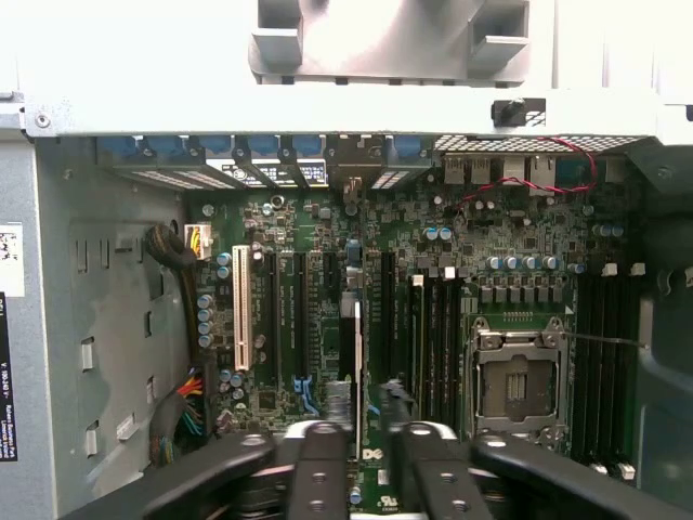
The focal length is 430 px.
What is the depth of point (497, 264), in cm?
29.7
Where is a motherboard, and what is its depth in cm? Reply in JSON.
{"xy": [436, 284], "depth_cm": 29.9}
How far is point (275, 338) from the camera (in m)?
0.30
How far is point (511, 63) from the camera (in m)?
0.31
